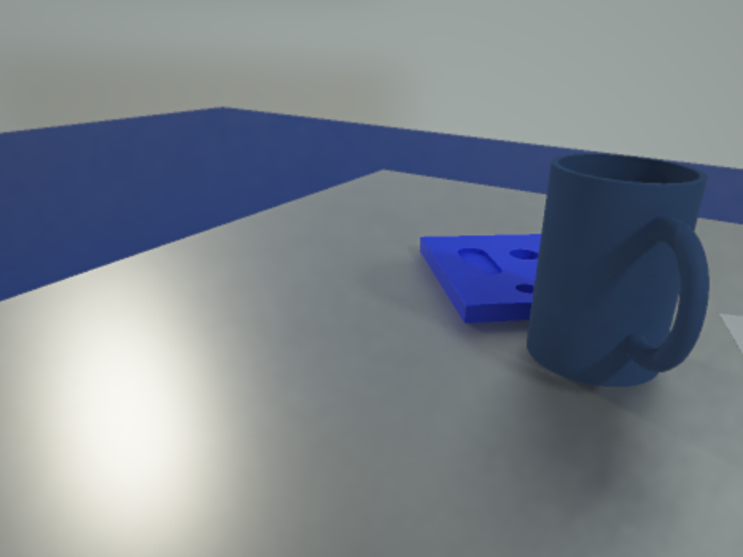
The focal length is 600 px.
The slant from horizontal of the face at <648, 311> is 90 degrees.
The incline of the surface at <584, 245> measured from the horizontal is 90 degrees.
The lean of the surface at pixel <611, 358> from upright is 0 degrees.
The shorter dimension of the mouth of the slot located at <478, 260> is 20 mm.
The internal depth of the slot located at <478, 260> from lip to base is 4 mm.
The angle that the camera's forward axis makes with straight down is 68 degrees.
